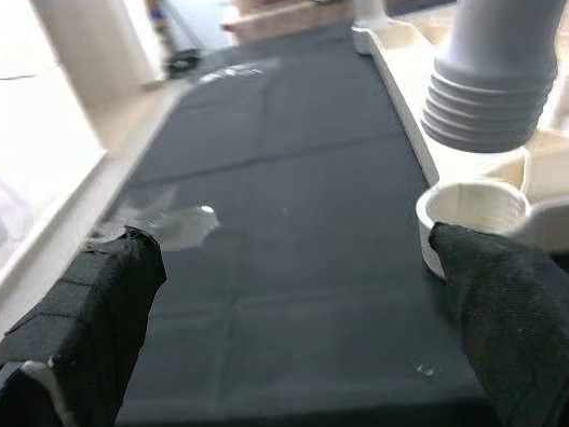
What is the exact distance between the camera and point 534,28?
0.550 ft

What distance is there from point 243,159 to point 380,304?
9.65 inches

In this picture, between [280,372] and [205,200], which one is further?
[205,200]

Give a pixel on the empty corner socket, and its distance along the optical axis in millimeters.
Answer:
[472,210], 264 millimeters

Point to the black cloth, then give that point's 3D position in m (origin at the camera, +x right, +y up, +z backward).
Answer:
(278, 221), at (-0.005, -0.006, -0.344)

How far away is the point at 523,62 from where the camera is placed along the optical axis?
17.4 cm

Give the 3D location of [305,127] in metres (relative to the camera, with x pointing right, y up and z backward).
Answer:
(0.022, 0.093, -0.473)

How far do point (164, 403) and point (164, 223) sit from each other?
182 millimetres

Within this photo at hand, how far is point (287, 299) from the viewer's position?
0.893 feet

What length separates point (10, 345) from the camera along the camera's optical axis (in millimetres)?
60

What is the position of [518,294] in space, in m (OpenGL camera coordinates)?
(0.039, -0.014, -0.074)

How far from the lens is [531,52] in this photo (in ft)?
0.566

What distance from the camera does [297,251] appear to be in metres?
0.309

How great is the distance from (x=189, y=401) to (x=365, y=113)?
0.341 m

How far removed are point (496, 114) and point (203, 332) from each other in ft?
0.646

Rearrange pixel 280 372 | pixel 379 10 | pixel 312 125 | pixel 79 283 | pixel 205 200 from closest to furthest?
pixel 79 283, pixel 280 372, pixel 205 200, pixel 312 125, pixel 379 10

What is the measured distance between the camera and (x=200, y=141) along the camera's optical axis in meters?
0.517

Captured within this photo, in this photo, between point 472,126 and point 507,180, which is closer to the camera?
point 472,126

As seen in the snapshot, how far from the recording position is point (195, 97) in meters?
0.671
